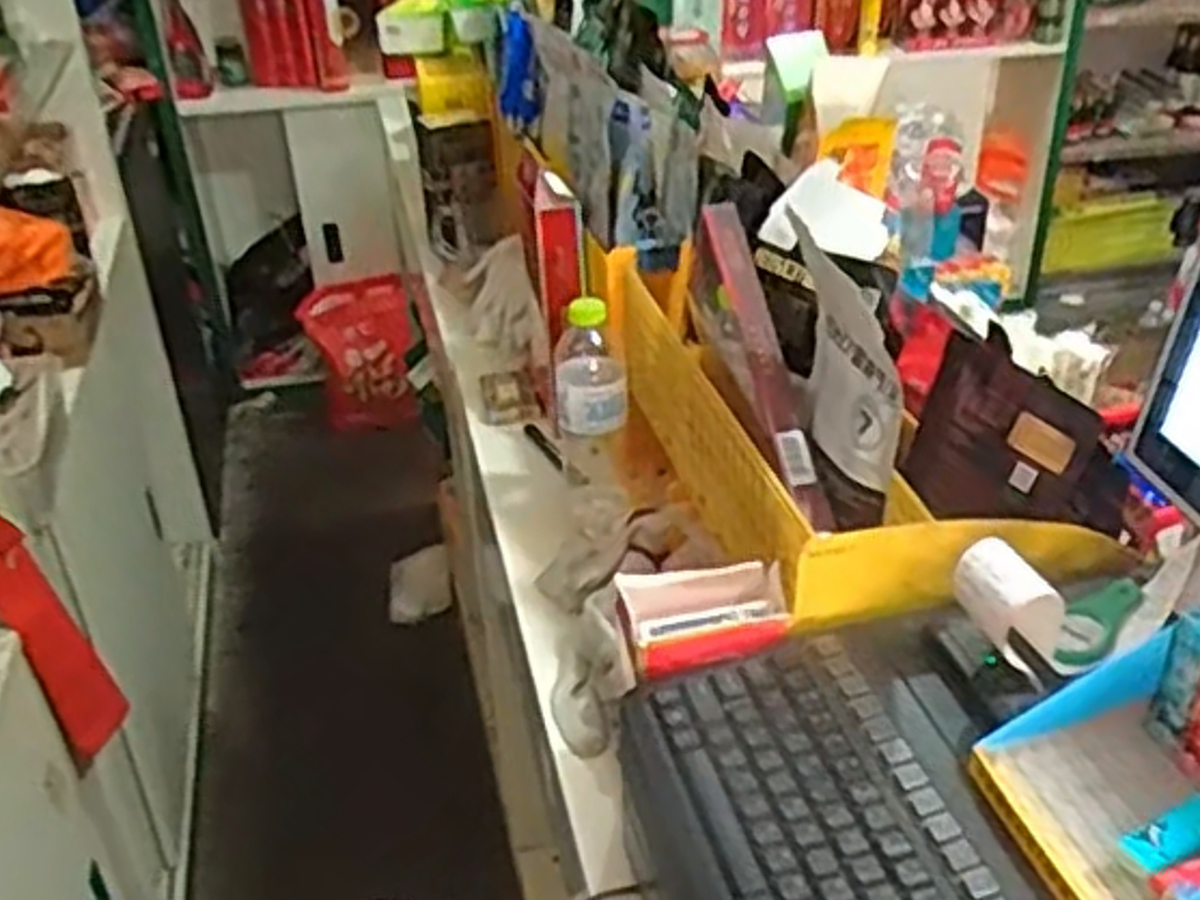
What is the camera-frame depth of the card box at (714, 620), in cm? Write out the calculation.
Edge pixels: (624, 632), (784, 590)
Physical size across the line of sight: about 10.6 cm
Apparent size = sqrt((784 - 624)^2 + (632 - 590)^2) = 165 px
Focal length: about 1230 px
Distance from the camera = focal length * physical size / apparent size = 1230 * 10.6 / 165 = 79.0 cm
